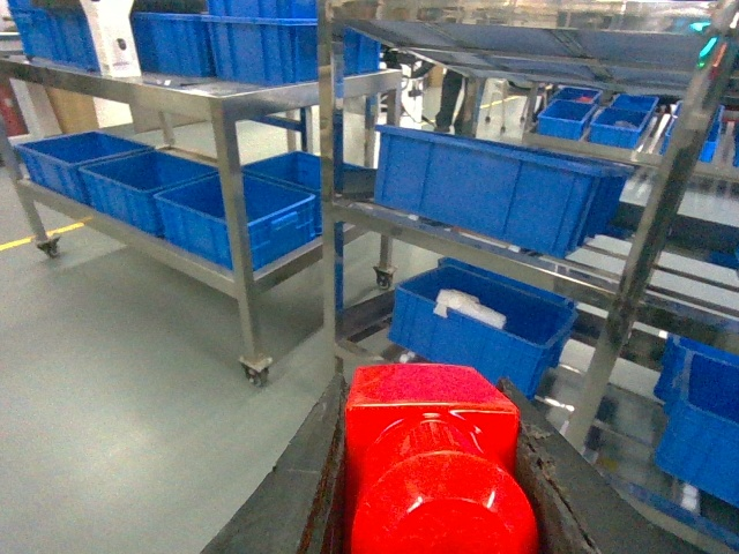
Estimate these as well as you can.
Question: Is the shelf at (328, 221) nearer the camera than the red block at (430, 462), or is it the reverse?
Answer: The red block

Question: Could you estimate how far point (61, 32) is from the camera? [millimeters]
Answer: 1578 mm

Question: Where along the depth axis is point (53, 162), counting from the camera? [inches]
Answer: 71 in

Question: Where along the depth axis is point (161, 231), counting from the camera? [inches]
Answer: 62 in

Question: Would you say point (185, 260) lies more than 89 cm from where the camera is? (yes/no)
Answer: Yes

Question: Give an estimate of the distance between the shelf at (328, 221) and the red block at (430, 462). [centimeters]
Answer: 107 cm

